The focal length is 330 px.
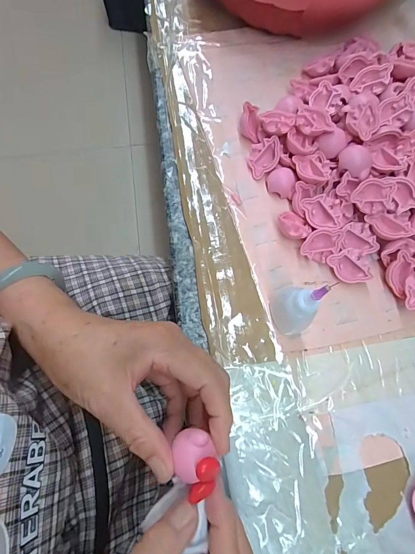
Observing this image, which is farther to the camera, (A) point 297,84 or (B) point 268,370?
(A) point 297,84

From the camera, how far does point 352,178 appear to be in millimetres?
293

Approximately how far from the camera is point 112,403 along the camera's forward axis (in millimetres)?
196

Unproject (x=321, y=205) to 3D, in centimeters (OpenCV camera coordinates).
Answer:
(9.9, -6.2, 29.1)

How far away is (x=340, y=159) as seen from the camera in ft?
0.974

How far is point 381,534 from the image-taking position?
243 millimetres

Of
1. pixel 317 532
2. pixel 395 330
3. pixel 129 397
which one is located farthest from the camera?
pixel 395 330

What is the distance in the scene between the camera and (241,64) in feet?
1.166

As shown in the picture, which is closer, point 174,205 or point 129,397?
point 129,397

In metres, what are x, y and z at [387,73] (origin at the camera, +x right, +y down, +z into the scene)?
(0.169, -0.192, 0.315)

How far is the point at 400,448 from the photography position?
0.845ft

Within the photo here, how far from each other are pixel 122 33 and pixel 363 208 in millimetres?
1579

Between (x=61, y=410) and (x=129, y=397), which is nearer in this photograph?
(x=129, y=397)

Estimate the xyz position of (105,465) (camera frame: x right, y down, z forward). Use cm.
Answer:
(-8.6, 16.0, 28.2)

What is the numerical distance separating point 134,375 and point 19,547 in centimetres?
10.0

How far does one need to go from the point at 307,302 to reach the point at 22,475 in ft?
0.640

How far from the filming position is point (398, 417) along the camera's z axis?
26.3 cm

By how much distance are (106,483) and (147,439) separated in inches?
4.81

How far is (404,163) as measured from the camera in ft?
0.957

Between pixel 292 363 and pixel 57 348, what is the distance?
176 mm

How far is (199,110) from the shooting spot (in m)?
0.339

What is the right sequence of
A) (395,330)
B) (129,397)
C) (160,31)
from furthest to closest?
1. (160,31)
2. (395,330)
3. (129,397)

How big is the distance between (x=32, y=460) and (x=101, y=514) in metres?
0.116
